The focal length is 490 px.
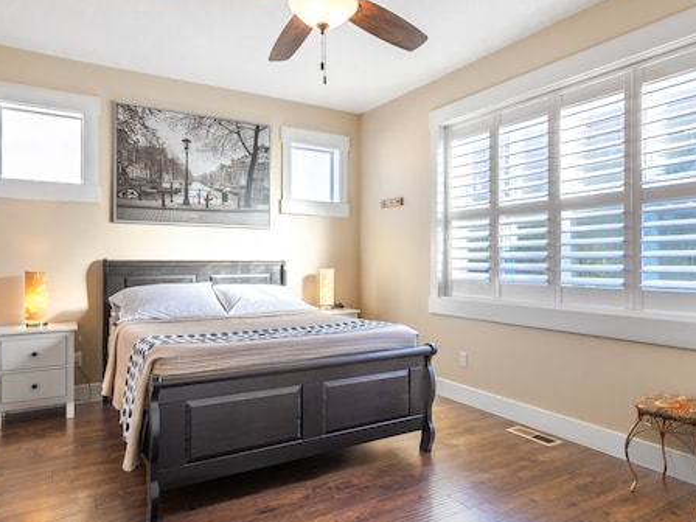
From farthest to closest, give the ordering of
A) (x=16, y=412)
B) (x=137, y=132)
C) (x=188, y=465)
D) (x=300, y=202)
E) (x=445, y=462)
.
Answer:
(x=300, y=202)
(x=137, y=132)
(x=16, y=412)
(x=445, y=462)
(x=188, y=465)

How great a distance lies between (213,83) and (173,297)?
81.1 inches

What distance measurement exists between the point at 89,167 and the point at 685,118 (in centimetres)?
416

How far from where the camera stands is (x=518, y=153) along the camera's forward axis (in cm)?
369

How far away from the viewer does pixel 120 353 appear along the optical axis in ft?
9.89

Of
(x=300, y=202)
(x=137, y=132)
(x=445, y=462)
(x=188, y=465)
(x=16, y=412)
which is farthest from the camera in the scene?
(x=300, y=202)

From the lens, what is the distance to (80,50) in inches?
145

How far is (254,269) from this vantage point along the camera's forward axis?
4.63 metres

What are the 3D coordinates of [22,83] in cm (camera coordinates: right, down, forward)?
(-253, -138, 368)

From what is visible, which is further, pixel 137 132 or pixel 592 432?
pixel 137 132

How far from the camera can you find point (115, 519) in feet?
7.11

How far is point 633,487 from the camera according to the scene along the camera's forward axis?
2.57 meters

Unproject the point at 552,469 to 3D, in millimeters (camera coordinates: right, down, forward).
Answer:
(1146, 1176, 2794)

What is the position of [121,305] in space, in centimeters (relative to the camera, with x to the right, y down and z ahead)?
(-172, 33, 362)

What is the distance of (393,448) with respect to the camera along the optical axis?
3.09 m

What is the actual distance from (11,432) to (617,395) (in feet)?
12.9

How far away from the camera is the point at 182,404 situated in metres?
2.22

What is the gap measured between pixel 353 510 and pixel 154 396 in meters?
1.07

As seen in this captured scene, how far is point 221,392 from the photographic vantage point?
2.33 m

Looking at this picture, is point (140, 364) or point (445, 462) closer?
point (140, 364)

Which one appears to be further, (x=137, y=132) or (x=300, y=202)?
(x=300, y=202)

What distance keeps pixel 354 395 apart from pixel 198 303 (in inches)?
61.7

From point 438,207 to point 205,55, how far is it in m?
2.31
